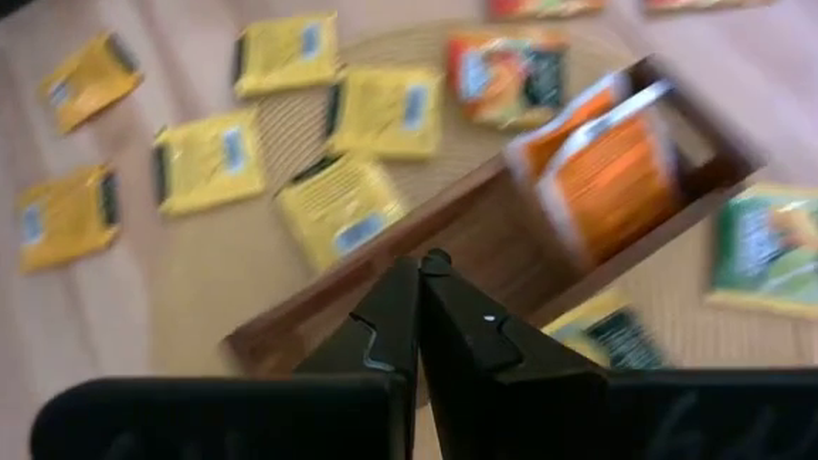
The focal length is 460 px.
Question: Tell me how wide the orange tea bag @ (607, 189) is.
Answer: Approx. 0.069m.

